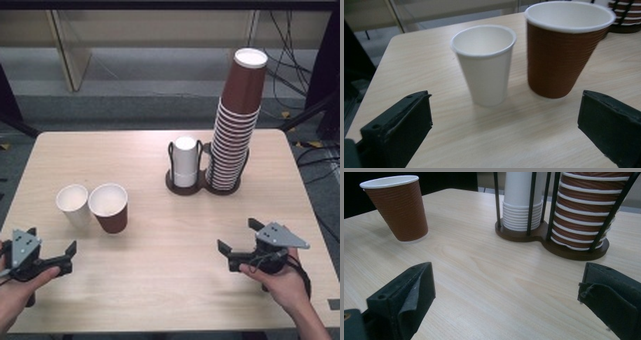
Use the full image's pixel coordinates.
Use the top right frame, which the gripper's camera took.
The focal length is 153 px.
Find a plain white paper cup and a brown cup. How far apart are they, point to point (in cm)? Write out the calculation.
Plain white paper cup: at (484, 63), depth ≈ 15.7 cm
Brown cup: at (563, 52), depth ≈ 15.9 cm
Offset across the image ≈ 8.4 cm
Depth offset = 15.9 - 15.7 = 0.2 cm
Distance = √(offset across the image² + depth offset²) = √(8.4² + 0.2²) = 8.4 cm
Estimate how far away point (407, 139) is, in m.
0.07
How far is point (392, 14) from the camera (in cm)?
135.6
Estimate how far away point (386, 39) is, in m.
1.98
